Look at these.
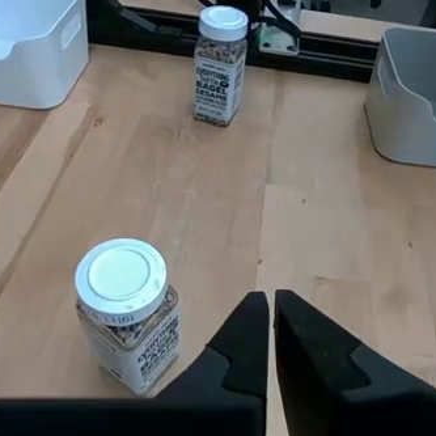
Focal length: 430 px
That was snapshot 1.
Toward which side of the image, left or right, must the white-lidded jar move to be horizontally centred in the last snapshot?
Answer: right
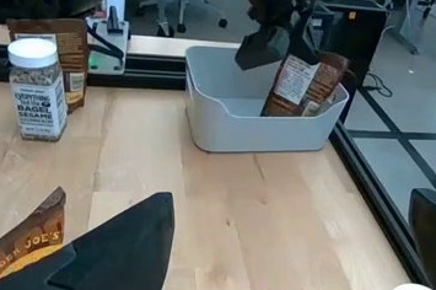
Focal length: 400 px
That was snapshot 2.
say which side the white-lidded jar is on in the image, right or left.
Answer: left
